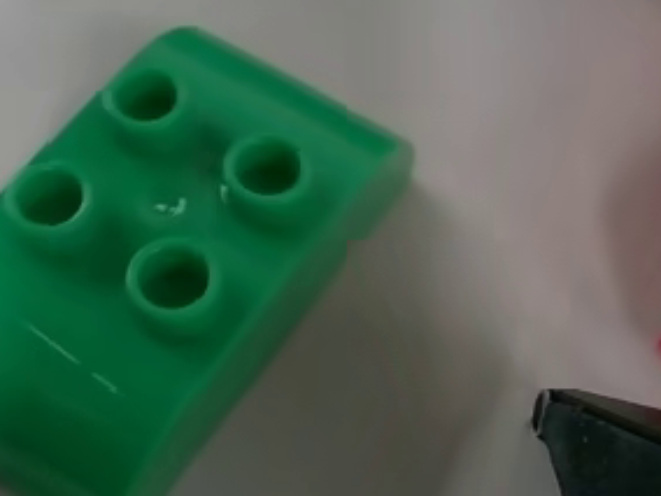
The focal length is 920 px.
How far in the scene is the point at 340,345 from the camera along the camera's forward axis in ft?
0.355

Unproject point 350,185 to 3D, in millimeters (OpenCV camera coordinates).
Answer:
(2, -6, 99)

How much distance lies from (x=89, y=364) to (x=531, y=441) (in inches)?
2.01

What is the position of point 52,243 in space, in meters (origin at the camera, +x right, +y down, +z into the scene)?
(-0.027, -0.001, 0.088)

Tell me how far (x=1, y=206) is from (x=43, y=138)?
2.5cm

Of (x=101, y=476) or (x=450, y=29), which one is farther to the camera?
(x=450, y=29)

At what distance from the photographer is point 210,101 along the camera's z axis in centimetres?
10.2

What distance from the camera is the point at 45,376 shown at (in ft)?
0.280

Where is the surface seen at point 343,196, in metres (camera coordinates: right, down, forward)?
(0.001, -0.005, 0.098)

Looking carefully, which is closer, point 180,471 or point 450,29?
point 180,471

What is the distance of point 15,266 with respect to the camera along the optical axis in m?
0.089

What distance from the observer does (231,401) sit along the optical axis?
10.0 centimetres

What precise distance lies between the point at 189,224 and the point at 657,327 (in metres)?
0.056

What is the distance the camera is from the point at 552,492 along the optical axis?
10.3 cm

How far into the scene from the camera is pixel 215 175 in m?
0.097

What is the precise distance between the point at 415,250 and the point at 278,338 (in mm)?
21

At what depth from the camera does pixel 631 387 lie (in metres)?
0.108

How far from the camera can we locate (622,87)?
129mm

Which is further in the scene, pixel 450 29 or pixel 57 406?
pixel 450 29

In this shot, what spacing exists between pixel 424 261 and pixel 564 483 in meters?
0.030
